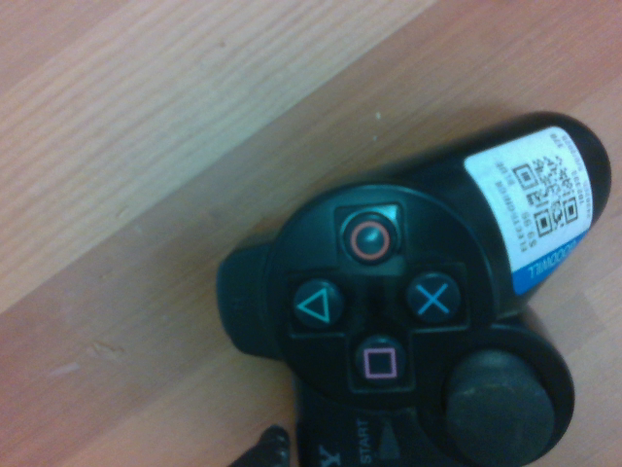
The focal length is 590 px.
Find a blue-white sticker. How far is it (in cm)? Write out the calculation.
Pixel: (532, 179)
Edges: (514, 140), (562, 260)
Span in the image = sqrt((562 - 514)**2 + (260 - 140)**2) = 129 px
Physical span ~ 2.5 cm
Depth = focal length * physical span / span in the image = 590 * 2.5 / 129 = 11.4 cm
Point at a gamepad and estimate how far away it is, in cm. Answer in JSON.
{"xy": [392, 289], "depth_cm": 10.7}
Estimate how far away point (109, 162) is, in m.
0.142
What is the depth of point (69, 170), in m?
0.142
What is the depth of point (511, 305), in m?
0.111
